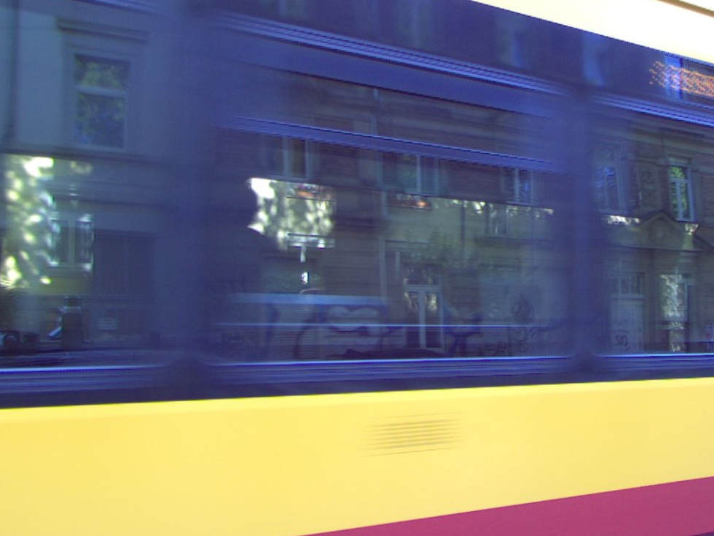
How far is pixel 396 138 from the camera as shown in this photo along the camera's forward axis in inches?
116

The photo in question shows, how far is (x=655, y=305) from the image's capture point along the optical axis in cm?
358

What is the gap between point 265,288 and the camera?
507 centimetres

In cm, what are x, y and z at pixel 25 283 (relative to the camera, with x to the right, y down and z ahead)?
(-103, 5, 233)

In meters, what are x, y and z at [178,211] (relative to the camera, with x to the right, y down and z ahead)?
(-1.18, -0.36, 4.94)

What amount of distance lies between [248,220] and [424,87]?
224 centimetres

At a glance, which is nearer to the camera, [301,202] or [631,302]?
[301,202]

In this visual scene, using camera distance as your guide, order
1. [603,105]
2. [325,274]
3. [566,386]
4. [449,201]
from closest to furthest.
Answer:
[325,274]
[566,386]
[603,105]
[449,201]

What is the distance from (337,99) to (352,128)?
0.18 metres

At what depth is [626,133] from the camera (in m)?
3.50

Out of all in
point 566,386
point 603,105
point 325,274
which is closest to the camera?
point 325,274

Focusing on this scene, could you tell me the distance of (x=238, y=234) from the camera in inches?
196

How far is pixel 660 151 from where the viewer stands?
355cm

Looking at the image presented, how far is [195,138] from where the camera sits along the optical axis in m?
5.00

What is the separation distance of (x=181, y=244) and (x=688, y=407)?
340 centimetres

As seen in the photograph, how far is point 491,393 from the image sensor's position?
3.01m

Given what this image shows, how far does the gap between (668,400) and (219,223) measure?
3049mm

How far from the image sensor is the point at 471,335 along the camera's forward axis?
10.9 ft

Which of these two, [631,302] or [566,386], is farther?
[631,302]

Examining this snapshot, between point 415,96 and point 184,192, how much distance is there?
2.49 meters

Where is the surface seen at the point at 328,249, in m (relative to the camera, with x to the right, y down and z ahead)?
(-0.10, -0.07, 2.74)

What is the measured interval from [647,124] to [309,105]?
69.7 inches

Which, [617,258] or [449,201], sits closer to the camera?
[617,258]
